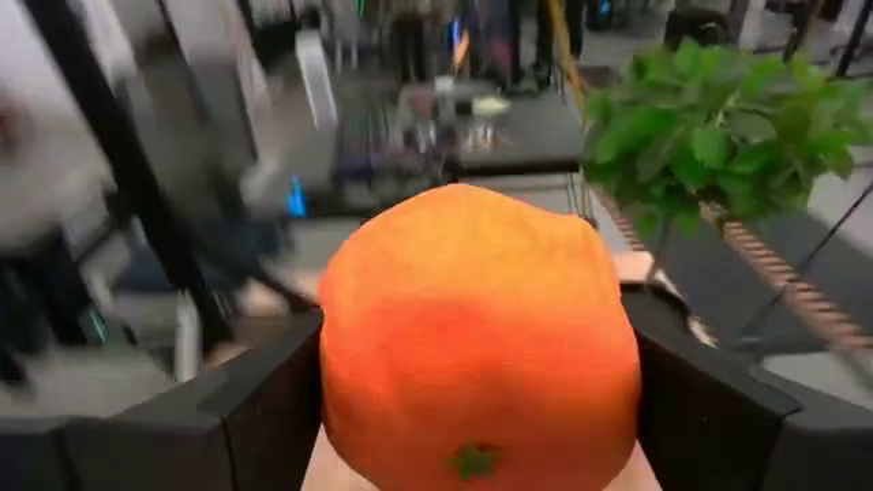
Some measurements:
Measured at the fingertips, my distance to the orange fruit is 3.1 cm.
